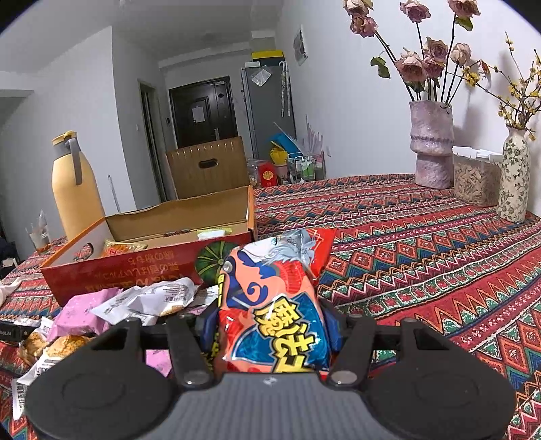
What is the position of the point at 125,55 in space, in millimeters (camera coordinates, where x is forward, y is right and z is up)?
(2059, -1824, 2357)

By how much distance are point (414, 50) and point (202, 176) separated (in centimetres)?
106.6

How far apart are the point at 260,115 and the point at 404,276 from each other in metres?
2.94

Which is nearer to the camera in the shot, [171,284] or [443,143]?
[171,284]

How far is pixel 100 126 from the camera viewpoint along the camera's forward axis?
2098mm

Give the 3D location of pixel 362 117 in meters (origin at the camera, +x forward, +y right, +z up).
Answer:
(1.157, 0.485, 0.675)

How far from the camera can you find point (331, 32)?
3.734ft

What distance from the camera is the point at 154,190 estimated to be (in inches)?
124.85

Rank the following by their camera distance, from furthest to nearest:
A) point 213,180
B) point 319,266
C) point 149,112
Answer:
point 149,112, point 213,180, point 319,266

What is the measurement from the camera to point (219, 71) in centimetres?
374.5

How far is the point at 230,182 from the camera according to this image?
3.906 feet

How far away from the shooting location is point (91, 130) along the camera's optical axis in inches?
82.21

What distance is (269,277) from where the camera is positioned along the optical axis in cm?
11.8

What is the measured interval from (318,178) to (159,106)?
3174 mm

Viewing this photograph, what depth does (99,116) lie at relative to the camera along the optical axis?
204.6cm

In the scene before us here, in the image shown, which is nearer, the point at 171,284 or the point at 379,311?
the point at 379,311

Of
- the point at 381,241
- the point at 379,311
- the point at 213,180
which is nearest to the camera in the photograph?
the point at 379,311

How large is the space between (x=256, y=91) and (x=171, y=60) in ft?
7.49

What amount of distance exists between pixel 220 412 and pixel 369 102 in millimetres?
1330

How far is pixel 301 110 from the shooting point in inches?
92.40

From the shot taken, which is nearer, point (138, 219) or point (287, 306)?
point (287, 306)

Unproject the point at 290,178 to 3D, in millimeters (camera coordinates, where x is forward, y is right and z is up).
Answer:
(2103, 163, 563)

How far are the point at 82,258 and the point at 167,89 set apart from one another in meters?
4.76
